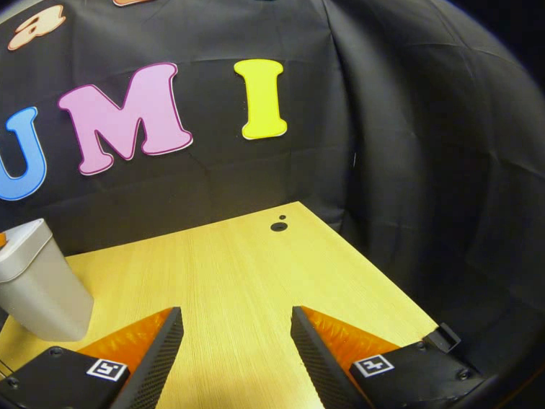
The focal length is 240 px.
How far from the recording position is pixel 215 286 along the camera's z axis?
481mm

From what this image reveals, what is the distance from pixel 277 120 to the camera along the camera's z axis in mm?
662

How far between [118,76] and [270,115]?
453 mm

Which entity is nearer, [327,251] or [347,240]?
[327,251]

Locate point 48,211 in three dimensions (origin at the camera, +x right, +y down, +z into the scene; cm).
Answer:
(-71.3, 1.3, 48.2)

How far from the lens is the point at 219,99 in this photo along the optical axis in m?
0.564

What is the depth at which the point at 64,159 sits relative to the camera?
44.4 centimetres

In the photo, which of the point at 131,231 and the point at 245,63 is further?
the point at 131,231

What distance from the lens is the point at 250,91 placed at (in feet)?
1.920

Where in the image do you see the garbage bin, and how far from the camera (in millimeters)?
[38, 287], 219 millimeters

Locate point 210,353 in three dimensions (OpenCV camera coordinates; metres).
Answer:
(-0.092, 0.289, 0.308)

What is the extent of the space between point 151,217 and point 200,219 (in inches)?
6.56

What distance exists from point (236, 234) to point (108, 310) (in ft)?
1.445

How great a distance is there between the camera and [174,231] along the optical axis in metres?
0.722

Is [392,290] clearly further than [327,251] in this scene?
No

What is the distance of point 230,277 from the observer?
0.510 metres

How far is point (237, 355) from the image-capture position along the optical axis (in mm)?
305

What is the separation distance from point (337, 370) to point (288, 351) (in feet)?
1.029
